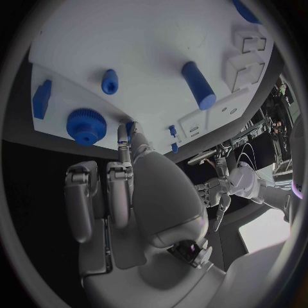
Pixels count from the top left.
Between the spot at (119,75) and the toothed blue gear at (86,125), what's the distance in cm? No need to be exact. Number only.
7
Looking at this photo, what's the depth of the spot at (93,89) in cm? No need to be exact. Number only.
7
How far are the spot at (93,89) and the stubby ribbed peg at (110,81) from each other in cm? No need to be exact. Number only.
4
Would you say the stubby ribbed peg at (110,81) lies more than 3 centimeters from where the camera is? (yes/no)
yes
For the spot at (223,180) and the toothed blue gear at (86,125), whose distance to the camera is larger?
spot at (223,180)
